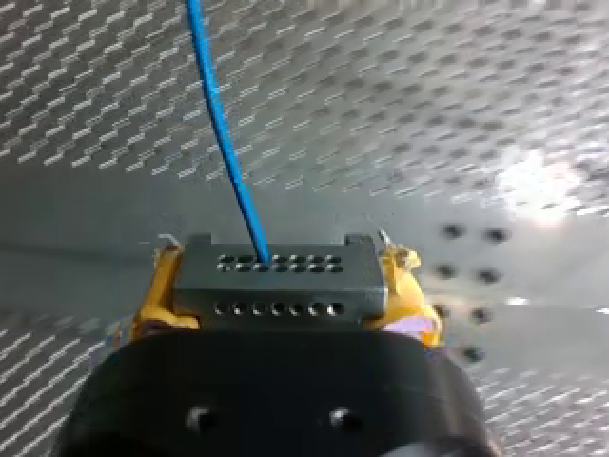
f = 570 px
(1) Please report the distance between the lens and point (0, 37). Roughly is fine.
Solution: The depth of point (0, 37) is 16 inches.
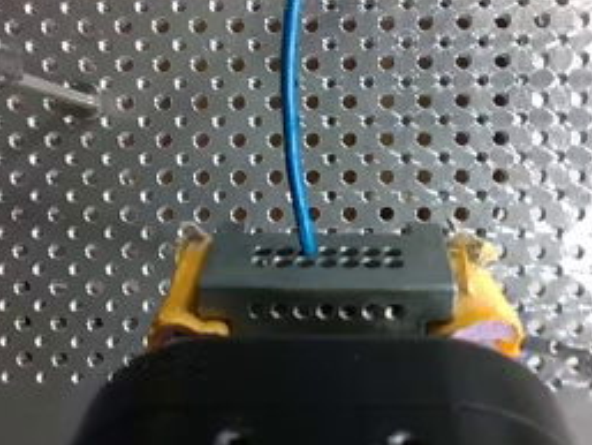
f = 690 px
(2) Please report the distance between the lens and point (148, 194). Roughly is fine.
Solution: The depth of point (148, 194) is 15 inches.
